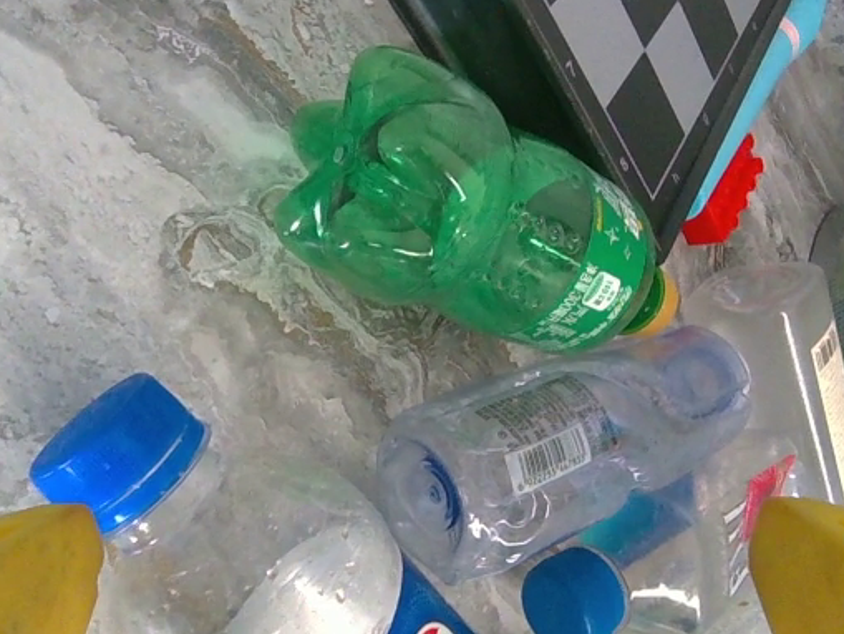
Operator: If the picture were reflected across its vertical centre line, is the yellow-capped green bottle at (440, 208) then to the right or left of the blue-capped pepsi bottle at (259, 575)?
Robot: Left.
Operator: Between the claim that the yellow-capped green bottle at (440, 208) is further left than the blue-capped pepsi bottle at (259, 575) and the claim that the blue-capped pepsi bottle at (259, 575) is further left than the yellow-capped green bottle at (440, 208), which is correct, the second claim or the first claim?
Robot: The second claim.
